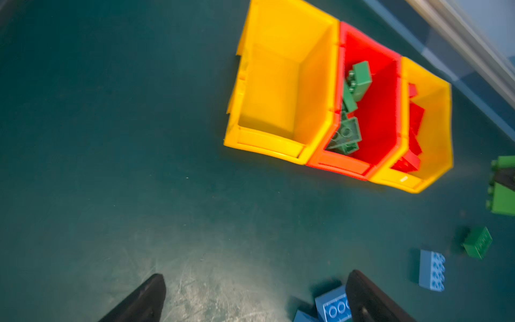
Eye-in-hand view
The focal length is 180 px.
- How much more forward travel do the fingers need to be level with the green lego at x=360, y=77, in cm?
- Around 23.8 cm forward.
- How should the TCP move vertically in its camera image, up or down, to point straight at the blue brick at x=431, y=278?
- Head down to aim at the blue brick at x=431, y=278.
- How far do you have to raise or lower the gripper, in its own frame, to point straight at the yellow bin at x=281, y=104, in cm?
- In the gripper's frame, the vertical correction needed to align with the yellow bin at x=281, y=104 is 4.5 cm up.
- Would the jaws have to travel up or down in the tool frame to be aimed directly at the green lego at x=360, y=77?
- To aim directly at the green lego at x=360, y=77, the end effector must shift, in its own frame, up.
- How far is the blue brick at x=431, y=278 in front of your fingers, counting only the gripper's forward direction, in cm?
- 14.8 cm from the fingertips.
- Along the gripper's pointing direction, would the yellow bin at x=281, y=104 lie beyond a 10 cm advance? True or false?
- true
